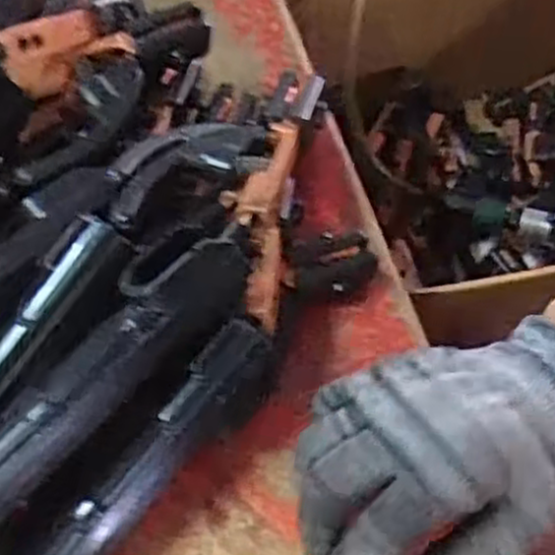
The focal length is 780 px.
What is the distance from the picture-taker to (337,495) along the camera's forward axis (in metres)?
0.270

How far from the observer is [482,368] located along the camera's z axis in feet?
0.955

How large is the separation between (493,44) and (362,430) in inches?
24.73

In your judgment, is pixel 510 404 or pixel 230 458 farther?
pixel 230 458

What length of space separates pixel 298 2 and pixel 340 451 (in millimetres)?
536

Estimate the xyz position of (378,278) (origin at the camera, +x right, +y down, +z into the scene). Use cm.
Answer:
(5.0, 0.1, 39.2)

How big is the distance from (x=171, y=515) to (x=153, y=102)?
0.678 ft

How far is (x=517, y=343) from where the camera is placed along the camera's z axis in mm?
310

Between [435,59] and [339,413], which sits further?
[435,59]

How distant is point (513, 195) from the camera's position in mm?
774

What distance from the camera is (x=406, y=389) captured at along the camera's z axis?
0.927 ft

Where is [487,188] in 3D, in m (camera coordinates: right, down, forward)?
(0.205, -0.086, 0.774)

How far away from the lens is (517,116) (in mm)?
830

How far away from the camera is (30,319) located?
1.082ft

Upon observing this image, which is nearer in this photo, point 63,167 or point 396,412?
point 396,412

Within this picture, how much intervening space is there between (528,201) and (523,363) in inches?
20.05

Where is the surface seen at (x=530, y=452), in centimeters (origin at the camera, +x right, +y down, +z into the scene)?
(8.8, 6.1, 27.0)

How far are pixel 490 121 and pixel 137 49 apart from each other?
51.0 cm

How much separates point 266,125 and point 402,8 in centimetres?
43.0

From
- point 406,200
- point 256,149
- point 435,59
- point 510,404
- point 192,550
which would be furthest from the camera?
point 435,59

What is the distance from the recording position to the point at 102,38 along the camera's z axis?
401mm

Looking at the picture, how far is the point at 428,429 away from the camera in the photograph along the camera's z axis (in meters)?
0.264

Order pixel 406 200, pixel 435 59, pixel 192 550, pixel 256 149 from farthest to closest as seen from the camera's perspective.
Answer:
pixel 435 59 > pixel 406 200 > pixel 256 149 > pixel 192 550
